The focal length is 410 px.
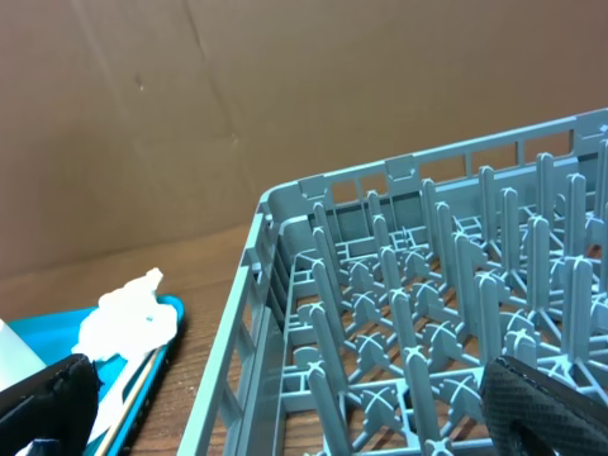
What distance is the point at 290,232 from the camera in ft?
1.51

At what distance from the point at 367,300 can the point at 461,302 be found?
83mm

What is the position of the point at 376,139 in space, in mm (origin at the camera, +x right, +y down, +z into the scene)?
(101, -123, 577)

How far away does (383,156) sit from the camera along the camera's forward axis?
588mm

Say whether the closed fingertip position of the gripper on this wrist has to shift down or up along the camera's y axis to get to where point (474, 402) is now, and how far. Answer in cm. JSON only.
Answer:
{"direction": "down", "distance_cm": 7.2}

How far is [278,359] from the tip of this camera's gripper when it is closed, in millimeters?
247

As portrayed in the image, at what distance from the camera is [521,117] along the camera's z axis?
55.5 cm

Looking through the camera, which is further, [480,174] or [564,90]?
[564,90]

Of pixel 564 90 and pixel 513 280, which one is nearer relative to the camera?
pixel 513 280

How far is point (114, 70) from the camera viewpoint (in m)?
0.55

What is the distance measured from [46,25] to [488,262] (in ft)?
1.99

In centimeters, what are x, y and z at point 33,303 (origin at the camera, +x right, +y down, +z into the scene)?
(-40.7, 11.3, 60.0)

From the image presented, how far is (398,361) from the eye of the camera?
12.84 inches

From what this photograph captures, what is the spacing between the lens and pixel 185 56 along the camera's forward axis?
53.4cm

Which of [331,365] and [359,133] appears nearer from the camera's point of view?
[331,365]

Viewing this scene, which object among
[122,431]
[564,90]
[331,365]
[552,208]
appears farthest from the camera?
[564,90]

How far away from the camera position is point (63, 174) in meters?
0.62

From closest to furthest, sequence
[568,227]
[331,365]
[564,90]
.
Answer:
1. [331,365]
2. [568,227]
3. [564,90]

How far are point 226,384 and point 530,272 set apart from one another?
24.1 centimetres

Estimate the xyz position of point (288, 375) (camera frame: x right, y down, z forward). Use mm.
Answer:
(-13, 118, 329)

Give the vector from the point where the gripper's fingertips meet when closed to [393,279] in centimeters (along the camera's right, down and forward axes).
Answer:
(8.0, 1.0, 26.1)

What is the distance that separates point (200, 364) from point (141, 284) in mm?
132

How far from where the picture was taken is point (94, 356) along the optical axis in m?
0.41

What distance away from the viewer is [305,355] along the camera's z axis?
0.35 metres

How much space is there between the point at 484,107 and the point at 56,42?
0.58 metres

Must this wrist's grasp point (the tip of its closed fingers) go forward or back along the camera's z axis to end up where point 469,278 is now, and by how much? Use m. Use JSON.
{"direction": "forward", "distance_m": 0.216}

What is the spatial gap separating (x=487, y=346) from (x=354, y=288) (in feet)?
0.51
